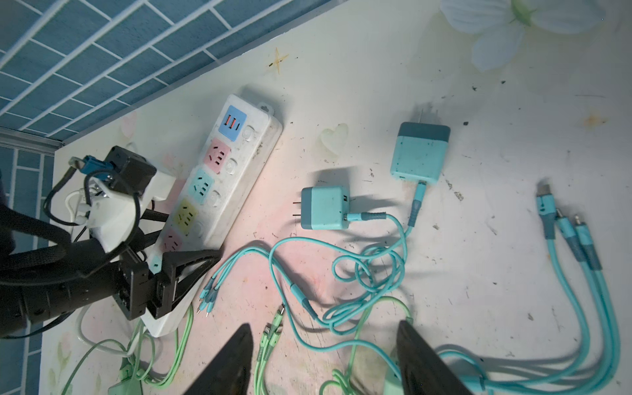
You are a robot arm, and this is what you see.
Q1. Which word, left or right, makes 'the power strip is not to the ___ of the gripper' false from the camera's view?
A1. left

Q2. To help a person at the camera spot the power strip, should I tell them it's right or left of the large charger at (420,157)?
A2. left

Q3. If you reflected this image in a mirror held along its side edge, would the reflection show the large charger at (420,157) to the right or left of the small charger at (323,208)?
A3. left

